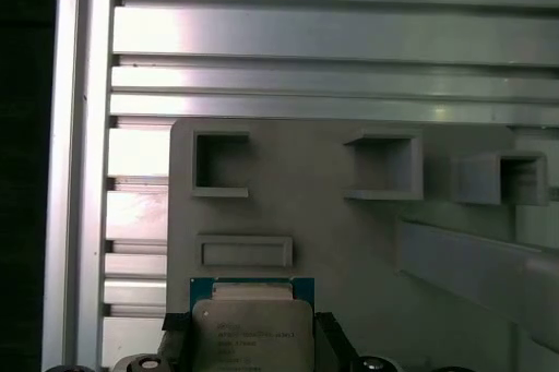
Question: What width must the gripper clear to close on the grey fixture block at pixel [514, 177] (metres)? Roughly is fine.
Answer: 0.03 meters

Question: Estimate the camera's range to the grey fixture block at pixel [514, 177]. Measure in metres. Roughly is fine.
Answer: 0.25 meters

